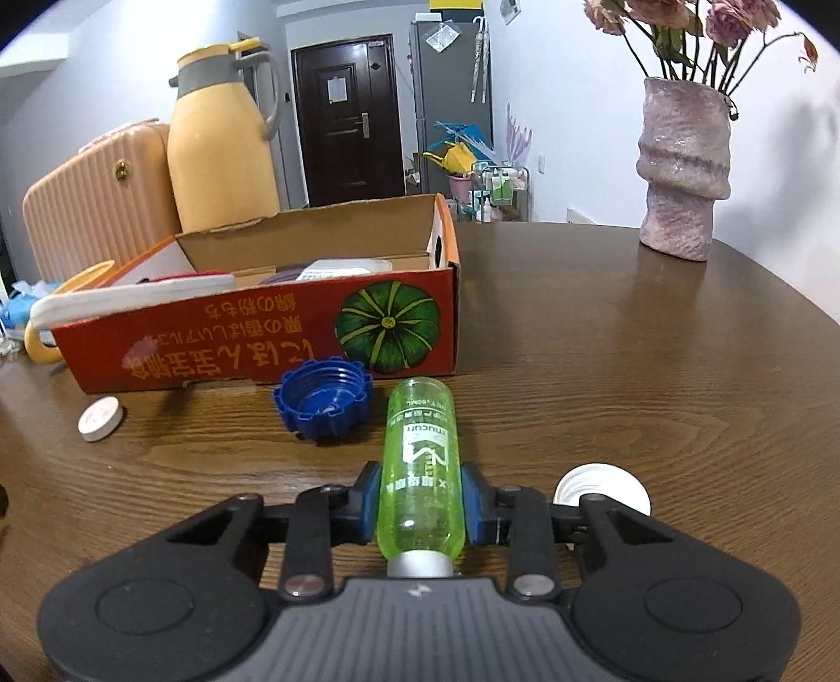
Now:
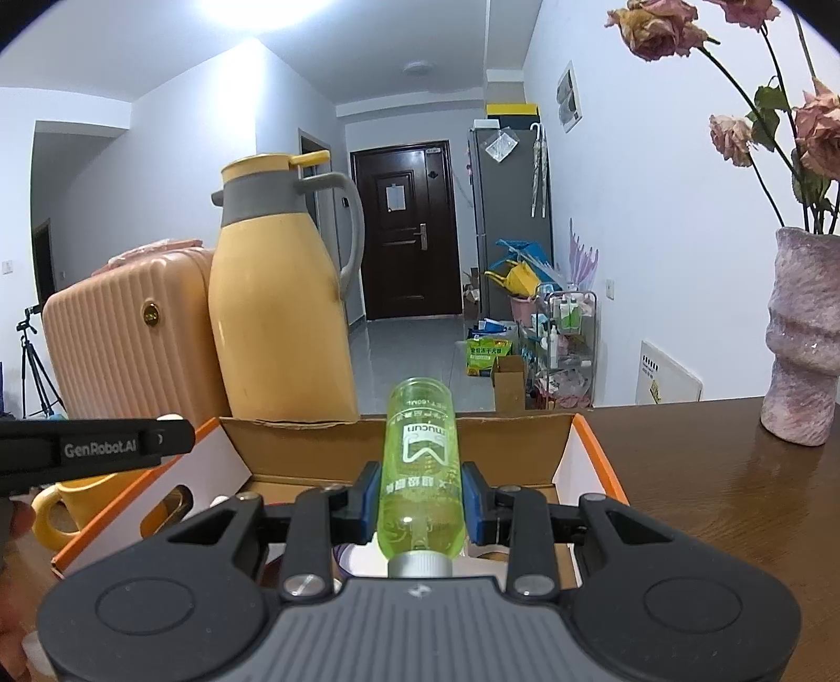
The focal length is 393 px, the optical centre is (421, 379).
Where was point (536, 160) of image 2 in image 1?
[478, 50]
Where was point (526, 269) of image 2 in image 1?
[463, 149]
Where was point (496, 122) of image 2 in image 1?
[439, 15]
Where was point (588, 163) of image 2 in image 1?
[525, 52]
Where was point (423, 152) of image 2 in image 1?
[365, 46]
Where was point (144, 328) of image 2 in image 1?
[116, 184]
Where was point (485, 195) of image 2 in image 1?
[425, 82]
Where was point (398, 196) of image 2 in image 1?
[340, 88]
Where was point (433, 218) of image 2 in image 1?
[375, 107]
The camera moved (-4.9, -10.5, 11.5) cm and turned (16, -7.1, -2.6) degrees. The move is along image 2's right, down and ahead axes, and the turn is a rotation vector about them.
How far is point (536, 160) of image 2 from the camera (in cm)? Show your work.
Match in image 1: (478, 50)
Lens distortion: too large to triangulate
Estimated depth ≈ 238.0 cm
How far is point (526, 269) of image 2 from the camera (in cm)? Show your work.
Match in image 1: (463, 149)
Lens distortion: too large to triangulate
Estimated depth ≈ 235.8 cm
